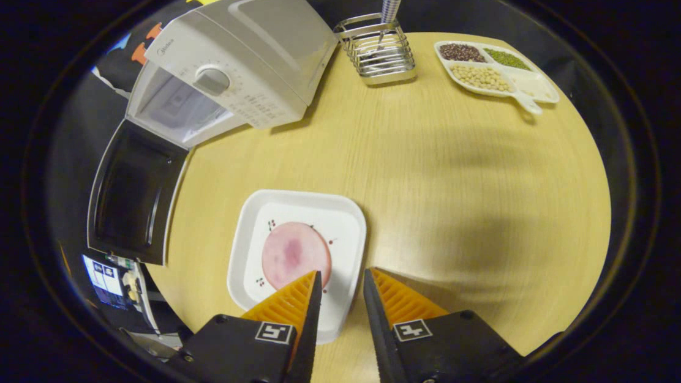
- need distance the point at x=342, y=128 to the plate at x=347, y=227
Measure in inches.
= 5.1
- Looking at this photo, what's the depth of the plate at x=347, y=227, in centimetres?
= 16.7
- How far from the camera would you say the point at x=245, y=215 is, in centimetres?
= 20.6
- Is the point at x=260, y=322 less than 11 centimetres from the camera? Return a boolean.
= true
